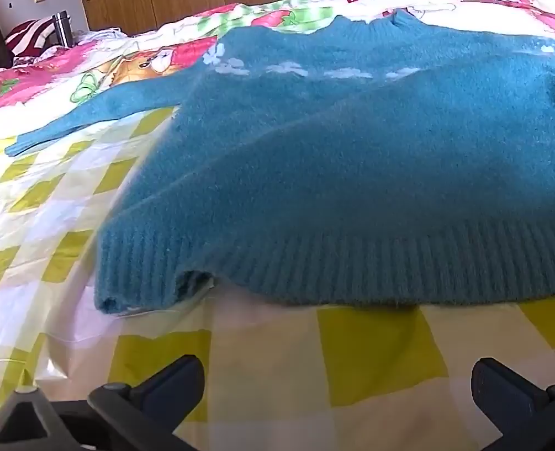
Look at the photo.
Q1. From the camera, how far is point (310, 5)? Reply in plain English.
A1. I'd estimate 95.1 centimetres.

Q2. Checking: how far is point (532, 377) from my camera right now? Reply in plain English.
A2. Its depth is about 14.3 centimetres.

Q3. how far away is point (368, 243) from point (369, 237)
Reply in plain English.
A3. 0.5 centimetres or so.

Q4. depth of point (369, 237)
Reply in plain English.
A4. Depth: 22.9 centimetres.

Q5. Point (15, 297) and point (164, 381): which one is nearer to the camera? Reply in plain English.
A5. Point (164, 381) is in front.

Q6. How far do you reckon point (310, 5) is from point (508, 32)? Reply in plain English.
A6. Close to 57.9 centimetres.

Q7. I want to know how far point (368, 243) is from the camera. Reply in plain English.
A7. I'd say 22.5 centimetres.

